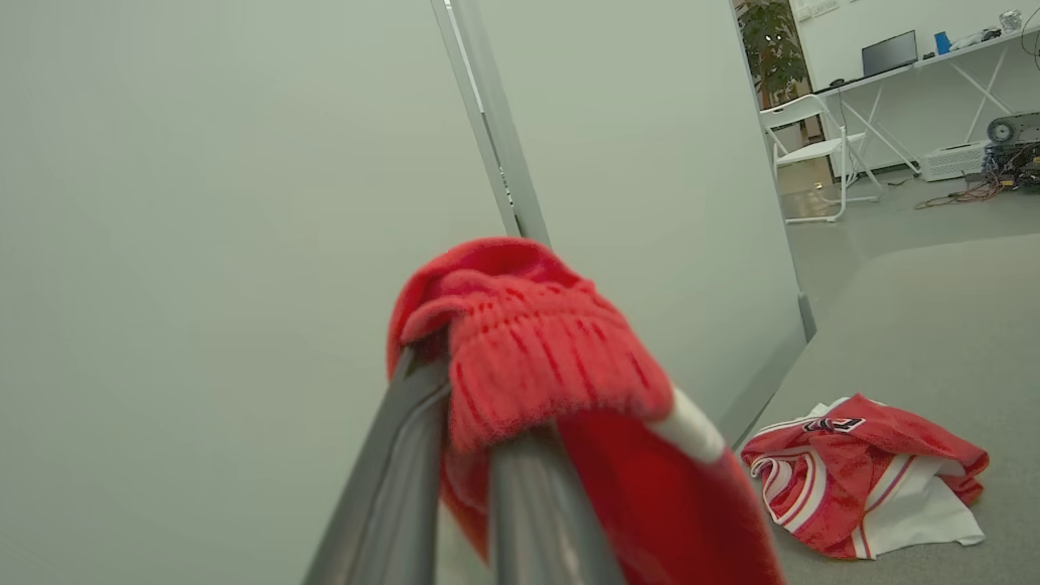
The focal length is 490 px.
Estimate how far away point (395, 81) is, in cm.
65.6
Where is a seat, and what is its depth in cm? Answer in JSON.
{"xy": [803, 108], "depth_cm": 268.6}
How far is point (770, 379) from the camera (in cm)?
124.0
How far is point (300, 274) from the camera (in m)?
0.55
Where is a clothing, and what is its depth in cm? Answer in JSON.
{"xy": [871, 487], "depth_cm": 44.4}
